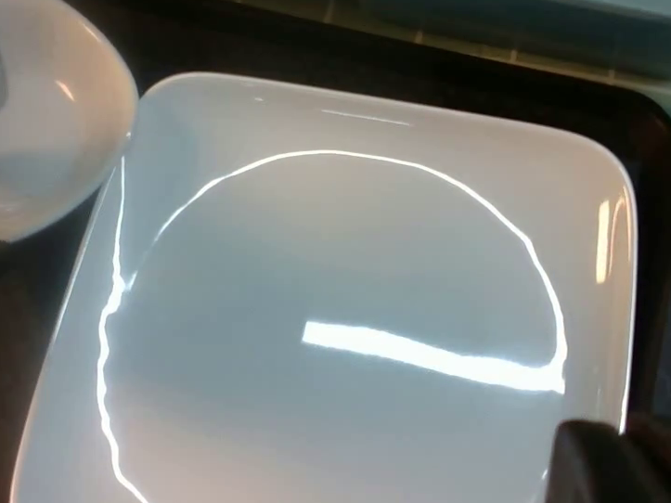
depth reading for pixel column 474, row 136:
15.4 inches.
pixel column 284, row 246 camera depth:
15.1 inches.
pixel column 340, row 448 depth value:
13.9 inches.
